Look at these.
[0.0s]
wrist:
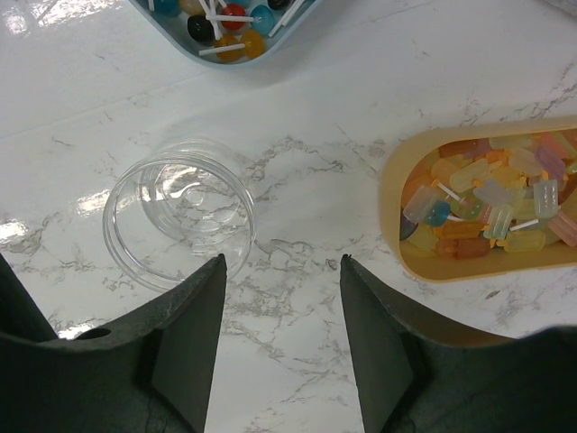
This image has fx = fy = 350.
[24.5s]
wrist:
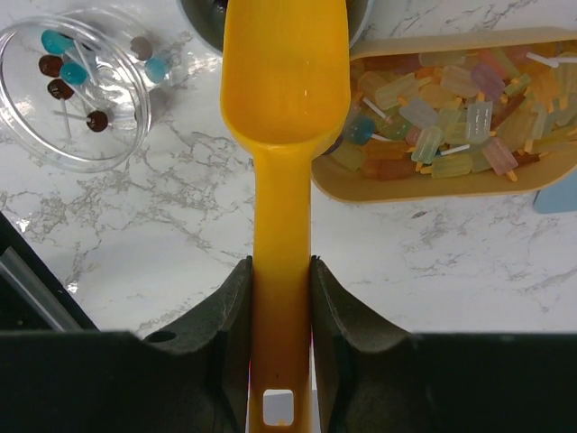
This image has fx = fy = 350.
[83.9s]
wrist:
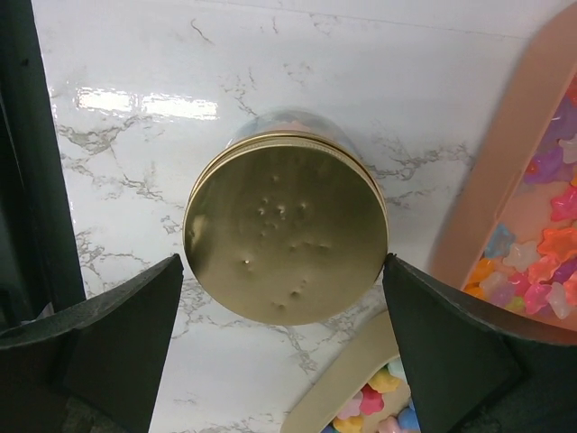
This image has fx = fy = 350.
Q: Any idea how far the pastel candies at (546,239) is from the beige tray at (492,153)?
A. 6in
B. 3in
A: B
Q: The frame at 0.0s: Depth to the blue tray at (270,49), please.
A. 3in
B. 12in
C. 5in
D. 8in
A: D
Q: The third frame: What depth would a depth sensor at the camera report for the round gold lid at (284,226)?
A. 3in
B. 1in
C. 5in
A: C
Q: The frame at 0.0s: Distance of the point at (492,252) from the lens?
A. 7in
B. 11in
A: B
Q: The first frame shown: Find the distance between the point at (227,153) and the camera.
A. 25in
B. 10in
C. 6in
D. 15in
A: B
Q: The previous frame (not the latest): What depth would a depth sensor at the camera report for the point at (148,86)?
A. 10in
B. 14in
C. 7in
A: A
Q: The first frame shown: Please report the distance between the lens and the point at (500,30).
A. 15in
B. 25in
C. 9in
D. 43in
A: C
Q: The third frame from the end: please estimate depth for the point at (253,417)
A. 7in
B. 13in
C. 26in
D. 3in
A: B
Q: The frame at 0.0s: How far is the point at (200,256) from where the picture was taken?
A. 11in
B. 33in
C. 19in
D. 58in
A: A
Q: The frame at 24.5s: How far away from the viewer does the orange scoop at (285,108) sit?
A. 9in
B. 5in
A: B
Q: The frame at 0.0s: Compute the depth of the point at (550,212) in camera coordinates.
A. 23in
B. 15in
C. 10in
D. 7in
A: C
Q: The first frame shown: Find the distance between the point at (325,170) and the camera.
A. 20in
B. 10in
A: B
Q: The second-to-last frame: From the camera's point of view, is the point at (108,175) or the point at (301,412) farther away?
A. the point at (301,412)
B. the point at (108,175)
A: B
